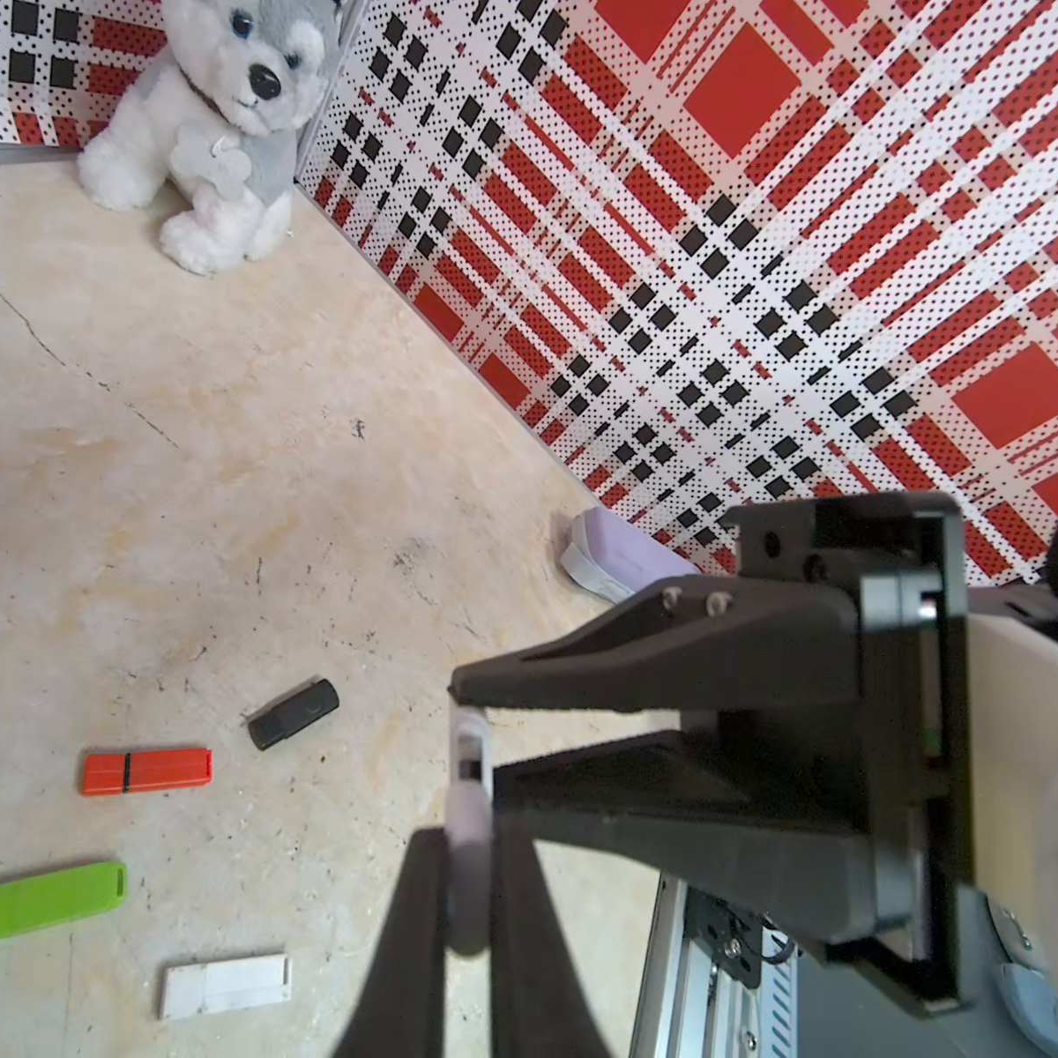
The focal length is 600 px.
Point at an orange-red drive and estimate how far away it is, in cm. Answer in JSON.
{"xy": [145, 772], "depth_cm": 29.2}
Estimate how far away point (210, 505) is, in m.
0.395
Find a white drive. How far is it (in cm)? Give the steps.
Pixel: (224, 986)
Opposite edges: (161, 994), (289, 979)
Size in pixels = √((289 − 161)² + (994 − 979)²) = 129 px
Physical size ≈ 5.5 cm
Distance = focal length × physical size ÷ size in pixels = 600 × 5.5 ÷ 129 = 25.6 cm
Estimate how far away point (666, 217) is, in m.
0.599
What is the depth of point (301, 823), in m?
0.329
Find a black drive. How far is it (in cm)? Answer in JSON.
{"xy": [292, 713], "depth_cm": 34.8}
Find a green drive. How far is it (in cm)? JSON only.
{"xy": [40, 902], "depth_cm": 24.8}
